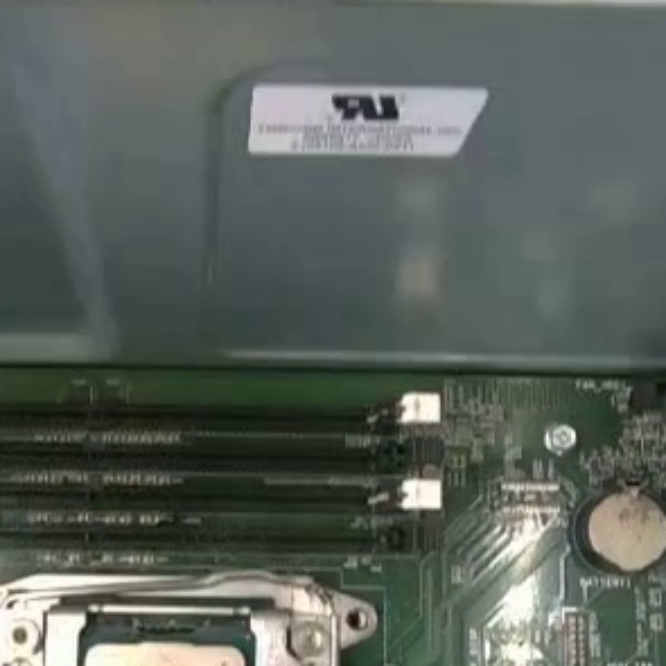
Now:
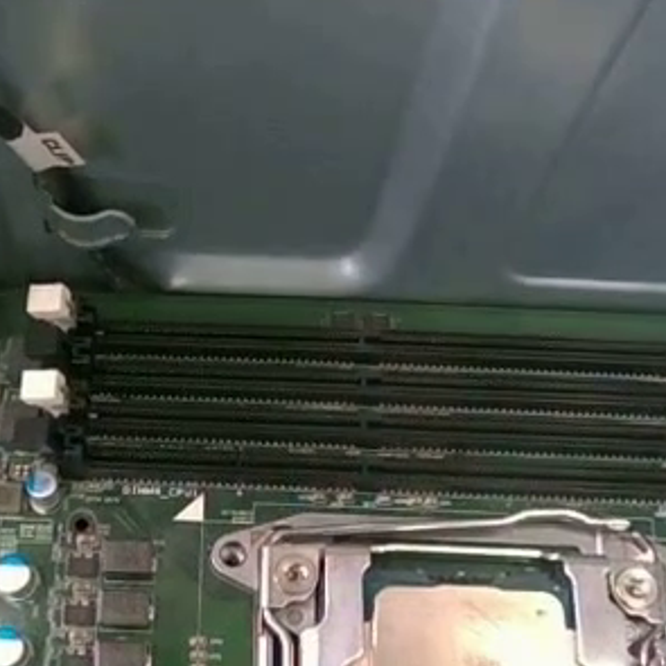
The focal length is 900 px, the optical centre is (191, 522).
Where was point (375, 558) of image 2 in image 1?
[93, 616]
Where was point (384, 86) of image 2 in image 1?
[32, 254]
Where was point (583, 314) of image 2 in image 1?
[298, 378]
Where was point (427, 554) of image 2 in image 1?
[137, 613]
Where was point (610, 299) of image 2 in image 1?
[321, 364]
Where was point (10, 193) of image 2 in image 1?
out of view
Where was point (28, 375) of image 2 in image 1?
out of view
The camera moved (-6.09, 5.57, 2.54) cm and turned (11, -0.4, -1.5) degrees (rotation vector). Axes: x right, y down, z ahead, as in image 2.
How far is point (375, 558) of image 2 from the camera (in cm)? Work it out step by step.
Match in image 1: (93, 616)
Lens distortion: small
Corrected for the turn = (93, 616) rotated by (-11, 0.4, 1.5) degrees = (91, 794)
Disparity in x = 91 - 375 = -284 px
Pixels from centre = 91 - 191 = -100 px
Depth = (focal length * move right - pixels from centre * move ahead) / disparity = (900 * (-6.09) - (-100) * 2.54) / (-284) = (-5481 - (-254)) / (-284) = -5227 / (-284) = 18.4 cm
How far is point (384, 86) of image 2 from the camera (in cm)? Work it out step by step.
Match in image 1: (32, 254)
Lens distortion: small
Corrected for the turn = (32, 254) rotated by (-11, 0.4, 1.5) degrees = (49, 430)
Disparity in y = 430 - 86 = 344 px
Pixels from centre = 430 - 522 = -92 px
Depth = (focal length * move down - pixels from centre * move ahead) / disparity = (900 * 5.57 - (-92) * 2.54) / 344 = (5013 - (-233.68)) / 344 = 5246.68 / 344 = 15.3 cm
